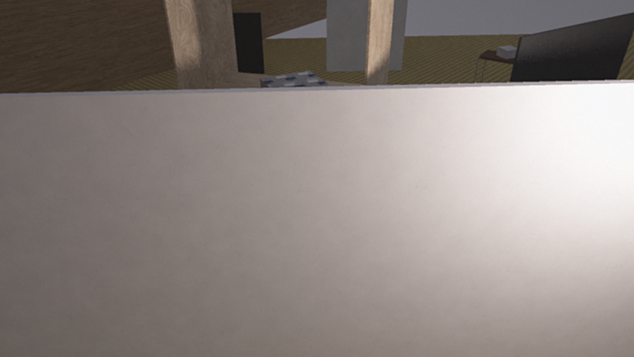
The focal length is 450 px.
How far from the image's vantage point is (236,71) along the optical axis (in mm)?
1397

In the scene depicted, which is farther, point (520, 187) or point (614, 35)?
point (614, 35)

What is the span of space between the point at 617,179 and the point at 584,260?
23.4 centimetres

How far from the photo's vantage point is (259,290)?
43.90 inches

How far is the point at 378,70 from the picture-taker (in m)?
1.090

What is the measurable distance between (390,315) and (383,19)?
0.742m

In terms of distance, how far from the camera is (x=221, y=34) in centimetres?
127.5

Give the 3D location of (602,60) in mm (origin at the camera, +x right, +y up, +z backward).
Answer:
(893, 368, -1411)

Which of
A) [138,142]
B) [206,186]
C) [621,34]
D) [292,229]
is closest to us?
[138,142]

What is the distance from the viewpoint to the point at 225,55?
4.308 feet

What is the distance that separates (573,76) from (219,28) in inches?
41.62

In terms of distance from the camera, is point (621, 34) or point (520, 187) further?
point (621, 34)

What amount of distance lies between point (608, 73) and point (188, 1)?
1314 millimetres

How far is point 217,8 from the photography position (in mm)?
1232

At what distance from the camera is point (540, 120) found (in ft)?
2.975

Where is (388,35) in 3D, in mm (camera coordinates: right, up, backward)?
(187, 371, -1173)

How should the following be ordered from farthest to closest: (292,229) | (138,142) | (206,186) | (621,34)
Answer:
(621,34) > (292,229) > (206,186) > (138,142)

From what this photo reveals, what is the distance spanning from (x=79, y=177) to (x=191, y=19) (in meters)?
0.471

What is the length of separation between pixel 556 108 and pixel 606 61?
0.731m

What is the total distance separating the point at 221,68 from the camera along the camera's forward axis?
1.304 meters

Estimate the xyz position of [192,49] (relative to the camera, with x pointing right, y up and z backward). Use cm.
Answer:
(-31.6, 32.7, -114.2)

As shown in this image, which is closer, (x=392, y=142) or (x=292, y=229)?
(x=392, y=142)

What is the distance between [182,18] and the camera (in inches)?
42.69
